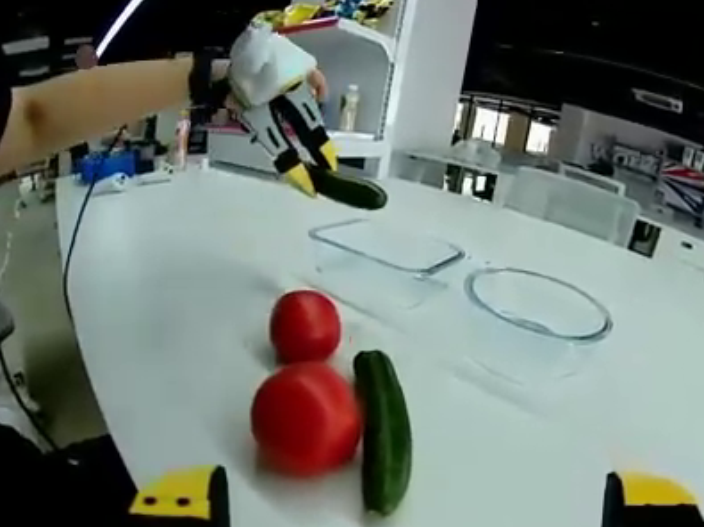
(1) is point (519, 184) more distant from the lens than point (476, 109)
Solution: No.
(2) is point (416, 154) more distant from the lens than point (473, 113)
Solution: No.
(3) is point (350, 8) more distant from the lens than point (152, 339)
Solution: Yes.
(4) Report the point-to-point distance between point (473, 113) and point (350, 8). Measure in metres. A rough figure will do.
Solution: Best guess: 6.40 m.
(5) What's the camera depth reading for point (416, 499) (metres)? A rough figure will do.
Solution: 0.21 m.
